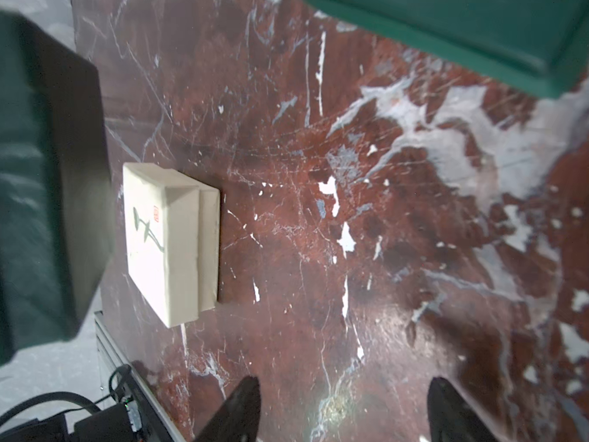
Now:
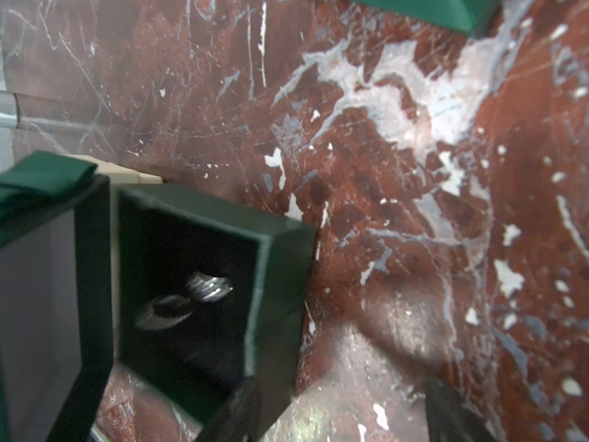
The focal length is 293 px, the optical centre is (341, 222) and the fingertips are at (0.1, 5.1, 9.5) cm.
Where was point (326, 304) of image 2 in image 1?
[375, 333]
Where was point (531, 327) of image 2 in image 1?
out of view
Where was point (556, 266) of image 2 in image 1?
out of view
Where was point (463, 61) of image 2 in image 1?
[538, 113]
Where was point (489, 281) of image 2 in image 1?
[553, 343]
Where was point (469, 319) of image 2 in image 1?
[527, 376]
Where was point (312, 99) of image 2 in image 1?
[369, 134]
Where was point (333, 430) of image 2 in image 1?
out of view
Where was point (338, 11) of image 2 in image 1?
[401, 48]
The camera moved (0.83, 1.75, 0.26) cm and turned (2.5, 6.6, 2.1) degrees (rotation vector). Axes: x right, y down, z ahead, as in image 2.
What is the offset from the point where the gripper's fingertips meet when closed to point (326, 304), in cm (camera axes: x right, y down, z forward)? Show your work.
In image 1: (375, 333)
Lens distortion: small
Without the rotation = (375, 333) rotated by (-2.5, -6.6, -2.1) degrees = (346, 346)
Shift in y = 346 - 304 = 42 px
Pixels from centre = 346 - 222 = 124 px
Depth = (focal length * move down - pixels from centre * move ahead) / shift = (293 * 1.75 - 124 * 0.26) / 42 = (512.75 - 32.24) / 42 = 480.51 / 42 = 11.4 cm
Right of the camera: about -0.6 cm
Down from the camera: about 3.0 cm
From the fingertips = (right, down, depth) - fingertips = (-0.6, 3.0, 11.4) - (0.1, 5.1, 9.5) = (-0.7, -2.1, 1.9) cm
Is that point where the fingertips would close? no
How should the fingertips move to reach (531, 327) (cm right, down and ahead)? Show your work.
In image 1: out of view, so can't triangulate
Estimated depth: about 8.0 cm
Right of the camera: about 5.2 cm
Down from the camera: about 2.7 cm
From the fingertips = (right, down, depth) - fingertips = (5.2, 2.7, 8.0) - (0.1, 5.1, 9.5) = (5.1, -2.4, -1.5) cm
Is that point where the fingertips would close? no
